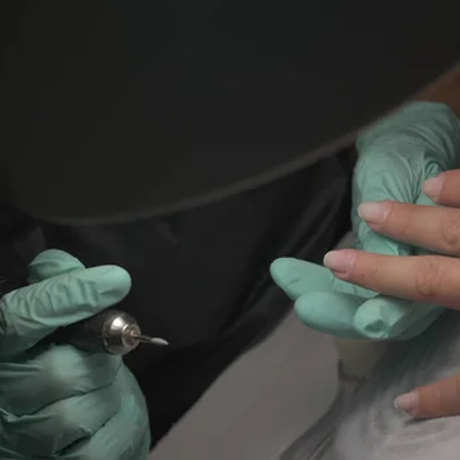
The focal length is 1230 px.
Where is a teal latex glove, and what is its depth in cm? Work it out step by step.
Pixel: (380, 181)
Edges: (335, 335), (431, 104)
Apparent size = √((431 − 335)² + (335 − 104)²) = 250 px
Real size ≈ 13.0 cm
Depth = focal length × real size / apparent size = 1230 × 13.0 / 250 = 64.0 cm
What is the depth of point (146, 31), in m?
0.350
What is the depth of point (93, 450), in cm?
60.1
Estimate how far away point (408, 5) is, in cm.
36.7
